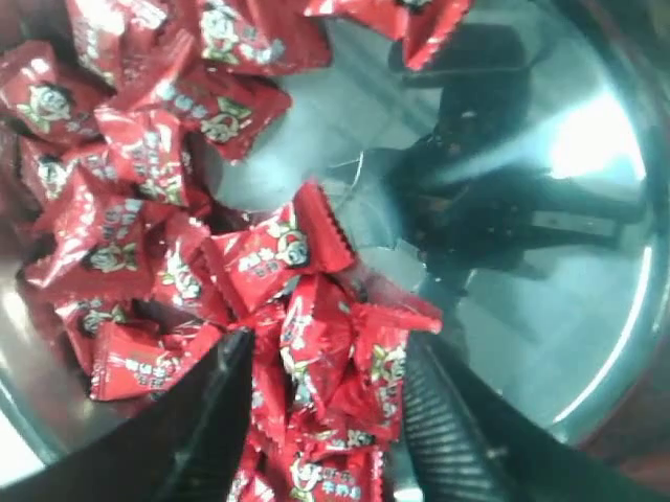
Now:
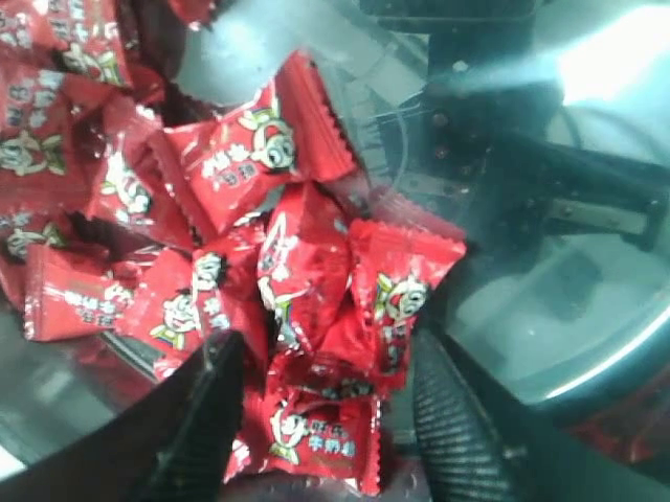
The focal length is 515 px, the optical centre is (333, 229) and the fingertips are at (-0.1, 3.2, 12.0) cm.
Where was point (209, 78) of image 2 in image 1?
[244, 196]
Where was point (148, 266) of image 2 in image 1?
[191, 338]
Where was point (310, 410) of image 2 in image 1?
[323, 459]
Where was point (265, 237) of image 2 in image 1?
[285, 315]
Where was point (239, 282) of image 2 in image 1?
[264, 350]
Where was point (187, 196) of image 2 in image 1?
[227, 285]
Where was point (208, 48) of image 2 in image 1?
[243, 176]
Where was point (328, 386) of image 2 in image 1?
[337, 437]
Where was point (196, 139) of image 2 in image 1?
[234, 243]
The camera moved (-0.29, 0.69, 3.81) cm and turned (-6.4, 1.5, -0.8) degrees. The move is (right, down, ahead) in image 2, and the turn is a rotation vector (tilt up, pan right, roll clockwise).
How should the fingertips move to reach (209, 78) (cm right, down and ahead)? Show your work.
Same point in image 1: (244, 196)
Lens distortion: small
Corrected for the turn = (244, 196) rotated by (6.4, -1.5, 0.8) degrees = (230, 136)
Parallax in y = 136 - 78 = 58 px
Pixels from centre = 136 - 229 = -93 px
Depth = (focal length × move down - pixels from centre × move ahead) / parallax = (515 × 0.69 - (-93) × 3.81) / 58 = (355.35 - (-354.33)) / 58 = 709.68 / 58 = 12.2 cm
Right of the camera = (x - centre x) × depth / focal length = (209 - 333) × 12.2 / 515 = -2.9 cm
Down from the camera = (y - centre y) × depth / focal length = (78 - 229) × 12.2 / 515 = -3.6 cm
From the fingertips = (right, down, depth) - fingertips = (-2.9, -3.6, 12.2) - (-0.1, 3.2, 12.0) = (-2.8, -6.8, 0.2) cm
Is that point where the fingertips would close? no
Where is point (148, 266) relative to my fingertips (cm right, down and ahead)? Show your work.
Same point in image 1: (191, 338)
Lens distortion: small
Corrected for the turn = (191, 338) rotated by (6.4, -1.5, 0.8) degrees = (178, 278)
Parallax in x = 178 - 148 = 30 px
Pixels from centre = 178 - 333 = -155 px
Depth = (focal length × move right - pixels from centre × move ahead) / parallax = (515 × (-0.29) - (-155) × 3.81) / 30 = (-149.35 - (-590.55)) / 30 = 441.2 / 30 = 14.7 cm
Right of the camera = (x - centre x) × depth / focal length = (148 - 333) × 14.7 / 515 = -5.3 cm
Down from the camera = (y - centre y) × depth / focal length = (266 - 229) × 14.7 / 515 = 1.1 cm
From the fingertips = (right, down, depth) - fingertips = (-5.3, 1.1, 14.7) - (-0.1, 3.2, 12.0) = (-5.2, -2.1, 2.7) cm
Is that point where the fingertips would close? no
